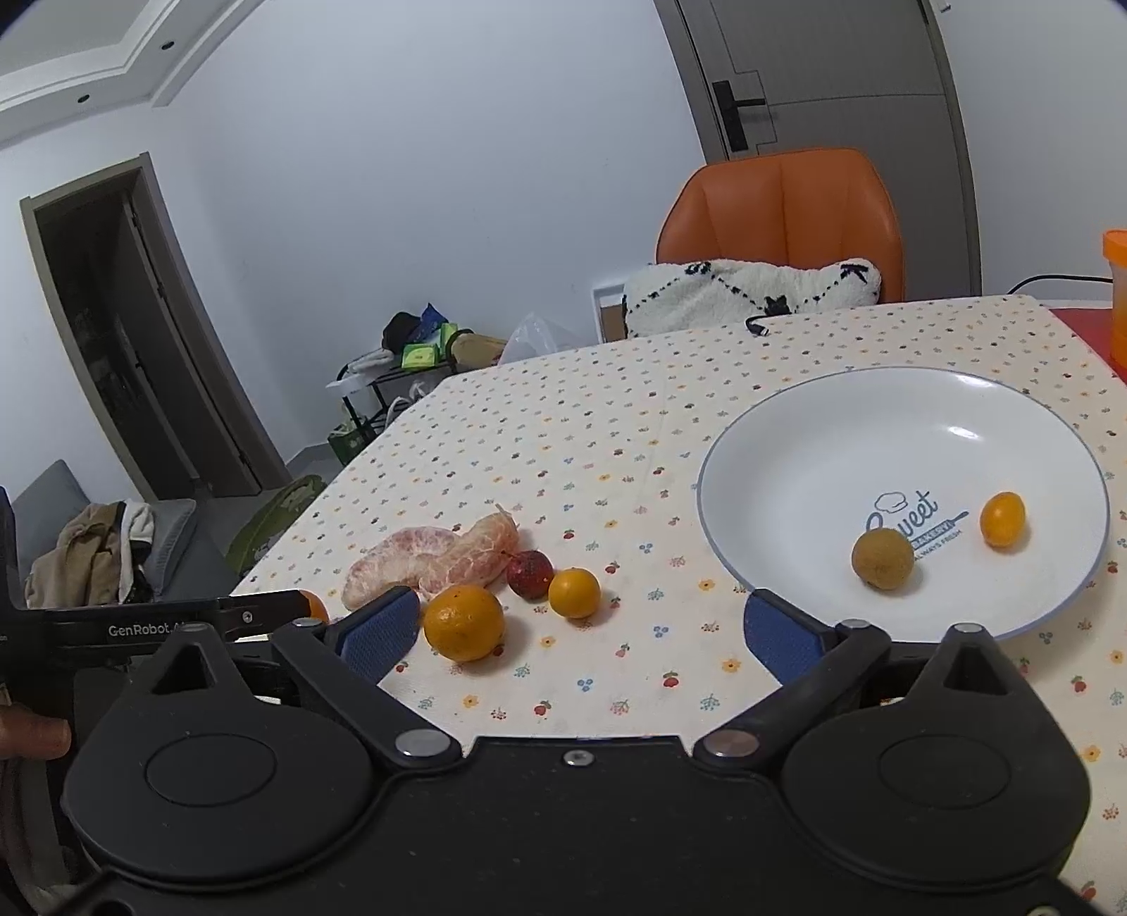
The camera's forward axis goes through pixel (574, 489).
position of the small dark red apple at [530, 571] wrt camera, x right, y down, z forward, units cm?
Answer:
(-2.5, 5.4, 26.7)
